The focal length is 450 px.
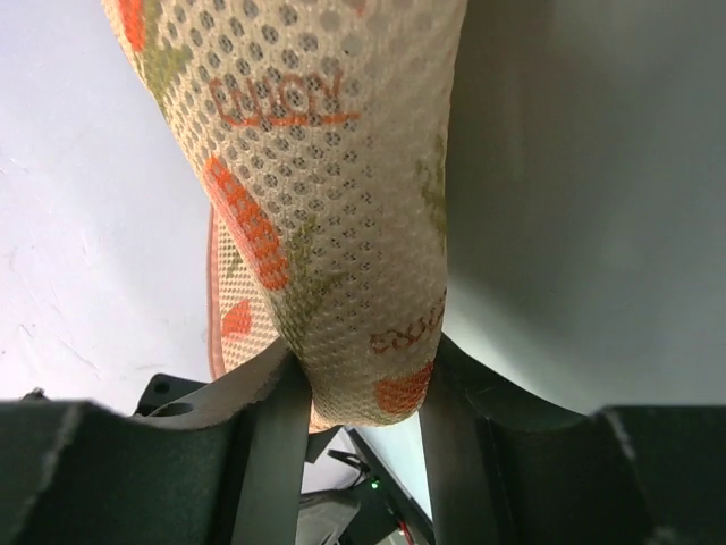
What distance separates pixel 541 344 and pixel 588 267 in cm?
3.8

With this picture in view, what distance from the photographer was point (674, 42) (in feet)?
0.231

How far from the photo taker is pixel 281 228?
0.285 feet

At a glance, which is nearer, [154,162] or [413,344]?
[413,344]

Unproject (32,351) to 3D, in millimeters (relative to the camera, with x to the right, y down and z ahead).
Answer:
(-430, 100, 572)

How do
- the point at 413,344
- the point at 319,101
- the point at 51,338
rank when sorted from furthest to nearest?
the point at 51,338
the point at 413,344
the point at 319,101

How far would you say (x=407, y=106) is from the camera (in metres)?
0.073

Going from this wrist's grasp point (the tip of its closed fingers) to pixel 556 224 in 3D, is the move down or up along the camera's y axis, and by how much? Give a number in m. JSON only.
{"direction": "up", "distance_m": 0.029}

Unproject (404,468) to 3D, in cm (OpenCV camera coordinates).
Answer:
(3.9, 19.4, 44.5)

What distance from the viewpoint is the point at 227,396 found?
8.3cm

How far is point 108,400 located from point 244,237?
0.652 m

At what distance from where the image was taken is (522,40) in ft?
0.307

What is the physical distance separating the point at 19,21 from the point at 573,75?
25.50 inches

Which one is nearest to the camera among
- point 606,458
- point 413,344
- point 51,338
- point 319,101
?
point 606,458

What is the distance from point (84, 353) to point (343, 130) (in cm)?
65.7

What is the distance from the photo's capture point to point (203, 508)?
5.8 centimetres

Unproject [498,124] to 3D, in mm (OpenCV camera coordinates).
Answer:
(33, -37, 110)

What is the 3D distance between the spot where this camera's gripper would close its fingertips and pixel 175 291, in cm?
54.9

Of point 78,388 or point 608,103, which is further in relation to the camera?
point 78,388

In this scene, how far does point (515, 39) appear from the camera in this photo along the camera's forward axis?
9.5 centimetres

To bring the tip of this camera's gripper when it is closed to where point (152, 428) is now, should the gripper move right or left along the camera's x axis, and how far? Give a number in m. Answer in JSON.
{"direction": "left", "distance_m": 0.020}

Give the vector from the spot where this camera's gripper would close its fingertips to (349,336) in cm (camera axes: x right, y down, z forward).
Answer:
(-0.2, -0.3, -4.8)

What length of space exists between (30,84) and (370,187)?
62.3 centimetres

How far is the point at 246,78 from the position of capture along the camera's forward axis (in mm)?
70

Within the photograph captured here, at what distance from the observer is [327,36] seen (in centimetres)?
6.4

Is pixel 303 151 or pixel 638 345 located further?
pixel 638 345

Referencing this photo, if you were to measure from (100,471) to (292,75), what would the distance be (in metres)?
0.057
